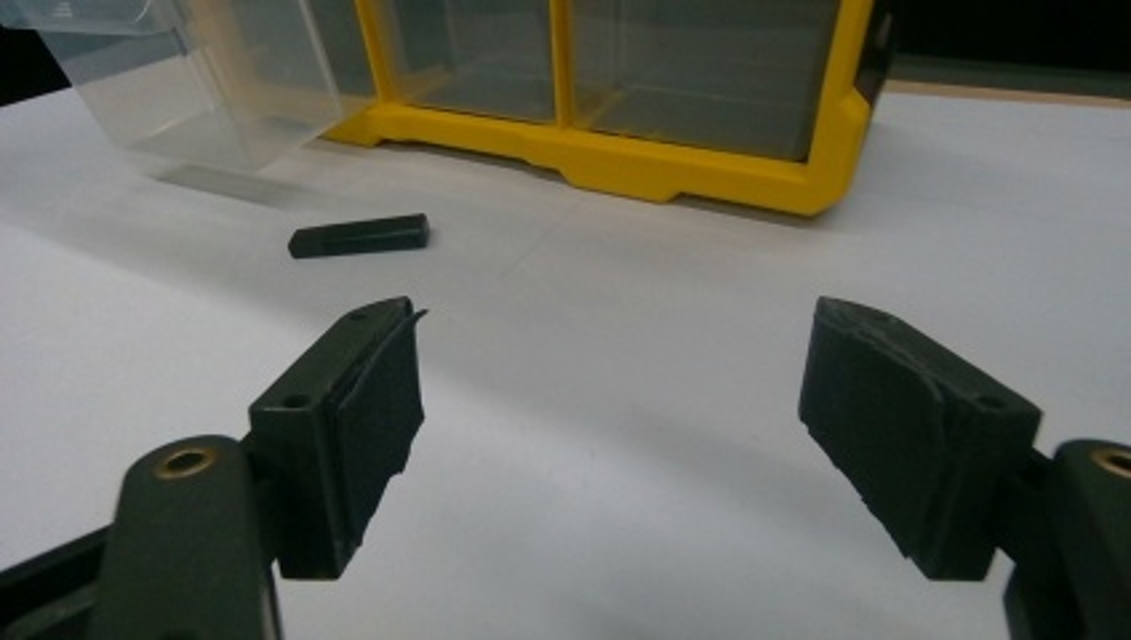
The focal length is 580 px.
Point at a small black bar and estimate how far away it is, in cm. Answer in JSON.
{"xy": [390, 233], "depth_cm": 25.5}
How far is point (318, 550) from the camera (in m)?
0.07
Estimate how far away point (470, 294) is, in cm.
23.3
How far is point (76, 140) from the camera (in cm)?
39.9
